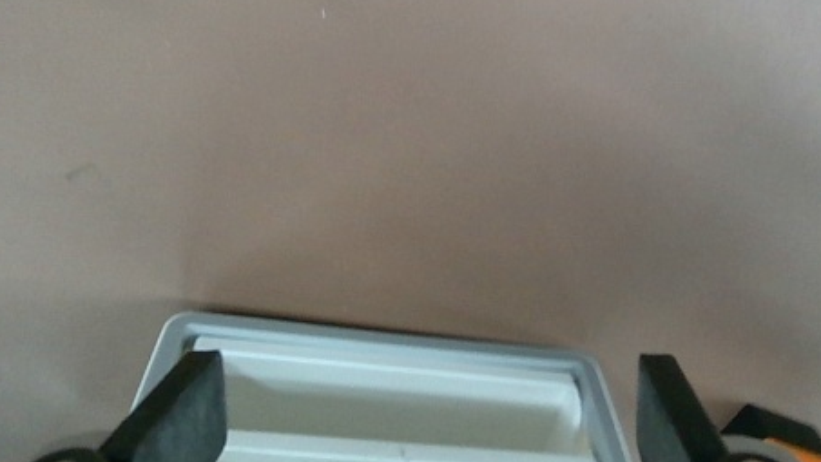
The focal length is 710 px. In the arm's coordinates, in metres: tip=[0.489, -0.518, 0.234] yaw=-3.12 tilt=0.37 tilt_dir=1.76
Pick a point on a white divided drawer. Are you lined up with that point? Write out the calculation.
White divided drawer: at (390, 401)
Where the gripper would land: (424, 46)
Gap right in the picture ≈ -0.037 m
Gap up in the picture ≈ -0.243 m
Picture right, in the arm's axes = (cos(yaw), sin(yaw)) = (cos(-3.12), sin(-3.12)) = (-1.000, -0.022)
Picture up, in the arm's axes = (-sin(yaw), cos(yaw)) = (0.022, -1.000)
Move = gap right * picture right + gap up * picture up = -0.037 * (-1.000, -0.022) + (-0.243) * (0.022, -1.000) = (0.032, 0.244) m
New position = tip + move = (0.489, -0.518) + (0.032, 0.244) = (0.521, -0.274) m
Length of the move = sqrt(0.032^2 + 0.244^2) = 0.246 m
Lined up (within 0.02 m)? 0.246 >= 0.02, so no
